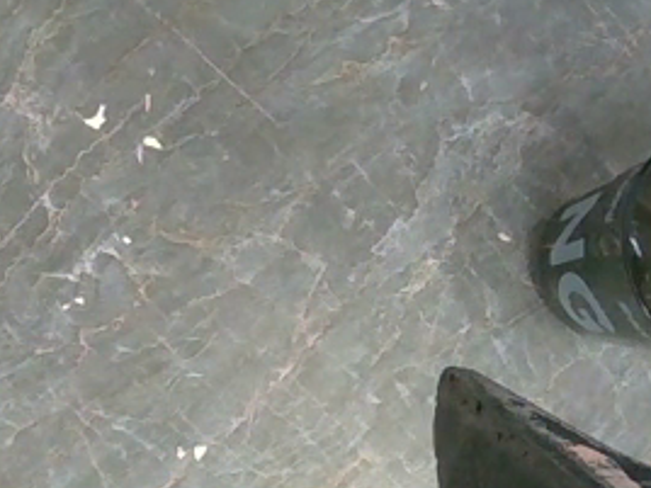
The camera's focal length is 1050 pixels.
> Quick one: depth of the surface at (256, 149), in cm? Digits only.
44.8
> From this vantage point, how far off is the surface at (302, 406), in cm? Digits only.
44.2
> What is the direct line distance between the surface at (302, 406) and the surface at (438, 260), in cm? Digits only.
8.7
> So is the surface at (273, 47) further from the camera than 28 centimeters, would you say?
yep
